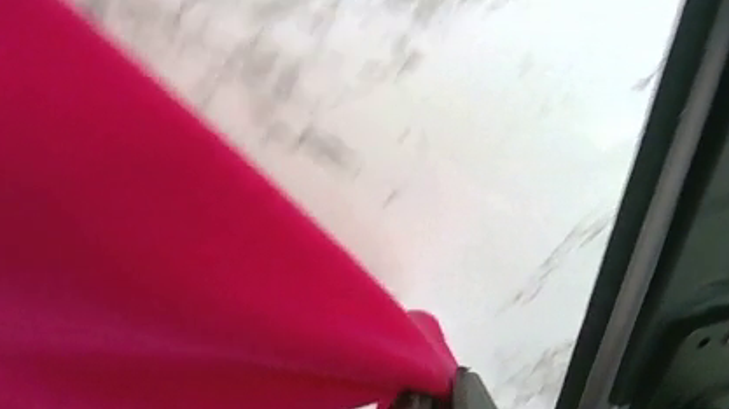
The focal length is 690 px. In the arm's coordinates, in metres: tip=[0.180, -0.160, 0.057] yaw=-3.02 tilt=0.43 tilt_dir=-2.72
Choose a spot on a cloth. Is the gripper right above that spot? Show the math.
Cloth: pixel (118, 318)
Where the gripper would land: (441, 389)
Error right in the picture ≈ -0.060 m
Error up in the picture ≈ 0.010 m
Picture right, in the arm's axes = (cos(yaw), sin(yaw)) = (cos(-3.02), sin(-3.02)) = (-0.993, -0.121)
Picture up, in the arm's axes = (-sin(yaw), cos(yaw)) = (0.121, -0.993)
Move = error right * picture right + error up * picture up = -0.060 * (-0.993, -0.121) + 0.010 * (0.121, -0.993) = (0.061, -0.003) m
Target = tip + move = (0.180, -0.160) + (0.061, -0.003) = (0.241, -0.163) m
Distance to move = sqrt(0.061^2 + (-0.003)^2) = 0.061 m
Lined up (within 0.02 m)? 0.061 >= 0.02, so no
